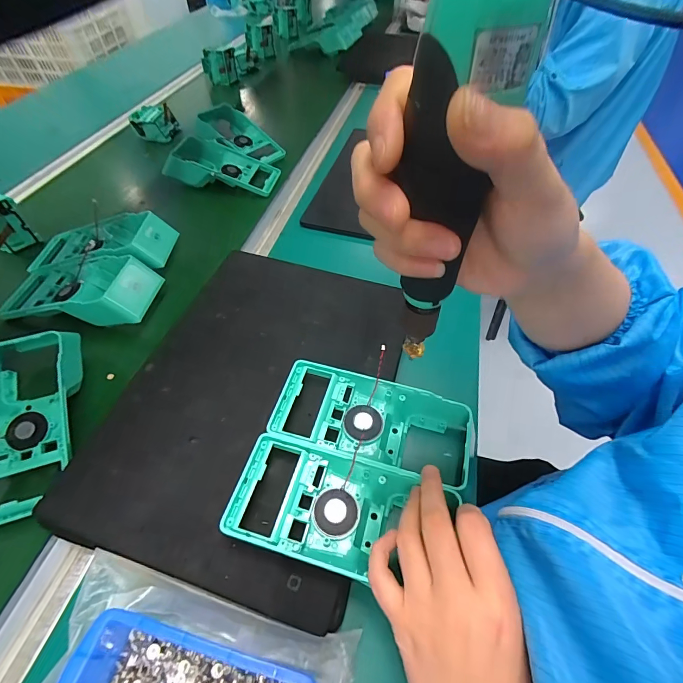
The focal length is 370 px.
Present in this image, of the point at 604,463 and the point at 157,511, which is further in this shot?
the point at 157,511

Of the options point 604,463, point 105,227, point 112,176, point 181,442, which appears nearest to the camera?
point 604,463

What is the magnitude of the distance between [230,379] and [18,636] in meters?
0.238

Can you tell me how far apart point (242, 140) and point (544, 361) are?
667 mm

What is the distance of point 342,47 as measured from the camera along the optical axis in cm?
104.8

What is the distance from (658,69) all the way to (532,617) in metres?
1.202

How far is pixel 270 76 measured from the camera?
3.298 feet

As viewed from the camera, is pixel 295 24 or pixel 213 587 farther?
pixel 295 24

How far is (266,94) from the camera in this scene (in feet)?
3.351

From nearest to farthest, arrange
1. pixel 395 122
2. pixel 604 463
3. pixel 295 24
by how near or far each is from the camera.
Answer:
pixel 395 122
pixel 604 463
pixel 295 24

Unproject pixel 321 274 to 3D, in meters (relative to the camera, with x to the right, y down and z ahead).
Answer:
(-0.025, -0.083, 0.462)

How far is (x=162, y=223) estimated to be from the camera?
0.506 m

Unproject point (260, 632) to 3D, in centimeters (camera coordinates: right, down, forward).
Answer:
(-5.7, 20.8, 26.5)

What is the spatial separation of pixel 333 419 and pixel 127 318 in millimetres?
273

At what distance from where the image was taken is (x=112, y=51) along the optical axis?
1654 mm

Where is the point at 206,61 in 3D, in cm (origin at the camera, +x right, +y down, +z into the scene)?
(-31.9, -66.1, 87.5)

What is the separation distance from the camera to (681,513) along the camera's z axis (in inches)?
7.84

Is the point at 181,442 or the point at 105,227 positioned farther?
the point at 105,227

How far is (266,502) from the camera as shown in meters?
0.301

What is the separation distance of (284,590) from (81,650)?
123 mm

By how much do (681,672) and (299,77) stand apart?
1358 millimetres

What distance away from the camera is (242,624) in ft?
0.871

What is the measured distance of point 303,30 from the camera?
4.033 feet
